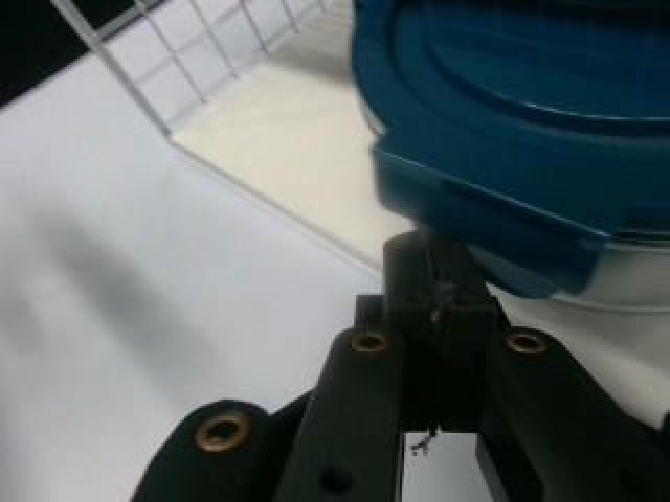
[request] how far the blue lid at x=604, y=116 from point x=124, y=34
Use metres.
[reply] 0.438 metres
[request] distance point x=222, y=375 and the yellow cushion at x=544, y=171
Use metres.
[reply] not in the image
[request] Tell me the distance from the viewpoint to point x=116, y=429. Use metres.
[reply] 0.175 metres
